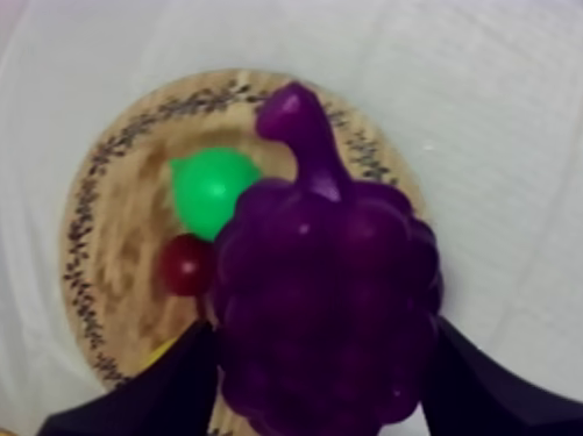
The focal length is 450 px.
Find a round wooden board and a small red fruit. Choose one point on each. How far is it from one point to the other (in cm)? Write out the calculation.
Round wooden board: at (102, 243), depth: about 37.4 cm
Small red fruit: at (186, 265), depth: about 31.7 cm
Difference across the image: about 9.6 cm
Depth difference = 37.4 - 31.7 = 5.7 cm
Total distance = sqrt(difference across the image^2 + depth difference^2) = sqrt(9.6^2 + 5.7^2) = 11.2 cm
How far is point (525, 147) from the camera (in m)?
0.319
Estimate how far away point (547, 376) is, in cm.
31.2
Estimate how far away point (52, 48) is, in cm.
40.0
